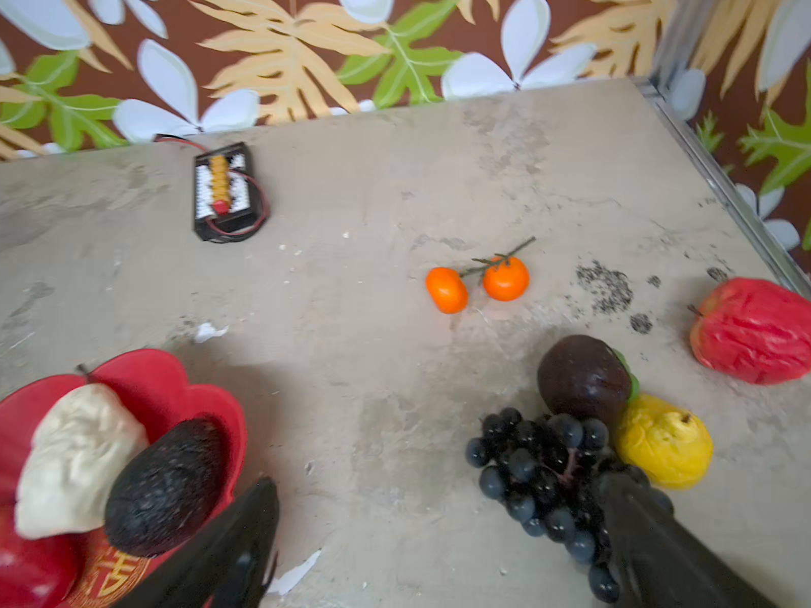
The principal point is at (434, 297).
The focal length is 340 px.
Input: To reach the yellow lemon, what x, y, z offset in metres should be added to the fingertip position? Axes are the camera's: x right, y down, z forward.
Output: (0.140, 0.030, 0.117)
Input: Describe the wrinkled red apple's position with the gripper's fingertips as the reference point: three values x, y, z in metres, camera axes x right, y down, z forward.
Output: (0.222, -0.031, 0.139)
